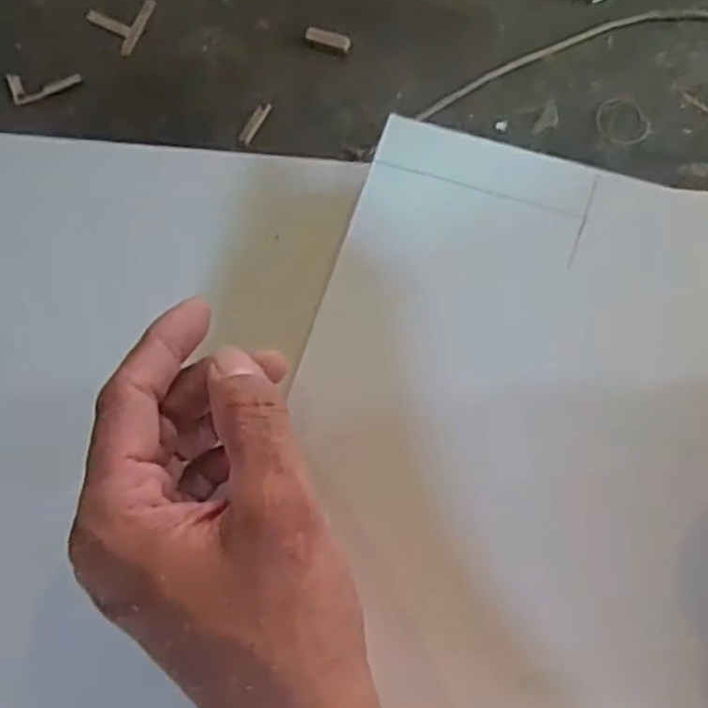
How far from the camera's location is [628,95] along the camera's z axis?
3.719 ft

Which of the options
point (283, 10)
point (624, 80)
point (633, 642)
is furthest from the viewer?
point (283, 10)

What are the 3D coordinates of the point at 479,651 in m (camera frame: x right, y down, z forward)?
(0.043, 0.103, 0.253)

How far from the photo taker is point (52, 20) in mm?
1279

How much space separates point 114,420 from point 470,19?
1.166 m

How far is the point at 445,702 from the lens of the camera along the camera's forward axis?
248 mm

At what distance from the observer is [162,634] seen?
0.205 metres

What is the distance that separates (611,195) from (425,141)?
7.2cm

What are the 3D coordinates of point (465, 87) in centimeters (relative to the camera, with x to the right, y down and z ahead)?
(17.8, -42.4, 119.5)

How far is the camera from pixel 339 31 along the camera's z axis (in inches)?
48.46

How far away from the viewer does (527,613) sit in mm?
255

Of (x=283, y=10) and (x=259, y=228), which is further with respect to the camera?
(x=283, y=10)

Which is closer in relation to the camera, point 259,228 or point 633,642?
point 633,642

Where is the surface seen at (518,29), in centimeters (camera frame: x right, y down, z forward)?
(26.3, -51.9, 120.2)

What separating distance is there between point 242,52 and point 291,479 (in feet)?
3.867

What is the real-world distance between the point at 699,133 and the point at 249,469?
114.3cm

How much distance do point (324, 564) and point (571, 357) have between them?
11.9 centimetres

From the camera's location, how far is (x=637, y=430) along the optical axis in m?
0.259

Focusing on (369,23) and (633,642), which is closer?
(633,642)

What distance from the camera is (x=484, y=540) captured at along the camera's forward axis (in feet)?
0.859

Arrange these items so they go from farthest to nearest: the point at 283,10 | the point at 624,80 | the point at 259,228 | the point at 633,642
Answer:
the point at 283,10
the point at 624,80
the point at 259,228
the point at 633,642

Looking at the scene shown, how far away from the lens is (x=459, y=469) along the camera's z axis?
26.6cm
